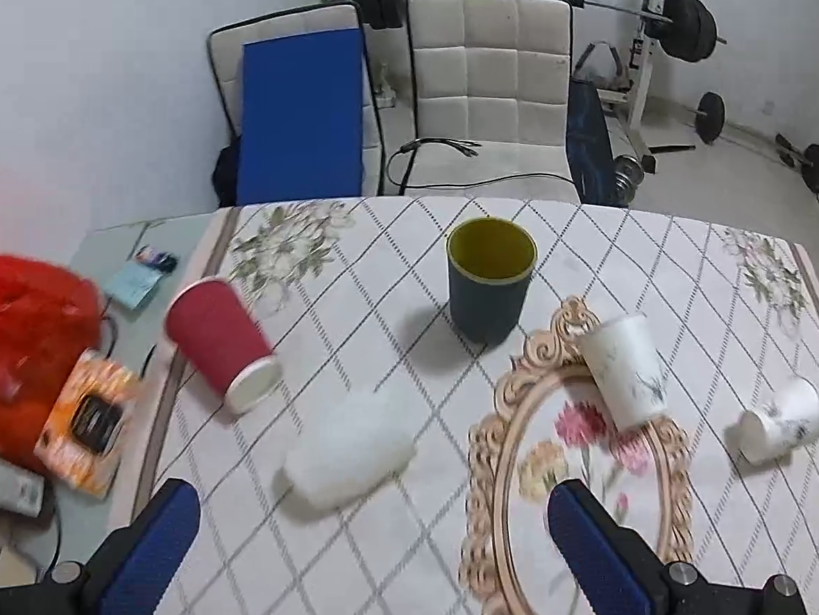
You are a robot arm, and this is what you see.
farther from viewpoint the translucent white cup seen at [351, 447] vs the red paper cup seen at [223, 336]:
The red paper cup.
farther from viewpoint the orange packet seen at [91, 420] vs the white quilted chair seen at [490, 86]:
The white quilted chair.
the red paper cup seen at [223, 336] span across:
3.0 inches.
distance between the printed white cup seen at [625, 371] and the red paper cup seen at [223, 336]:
13.9 inches.
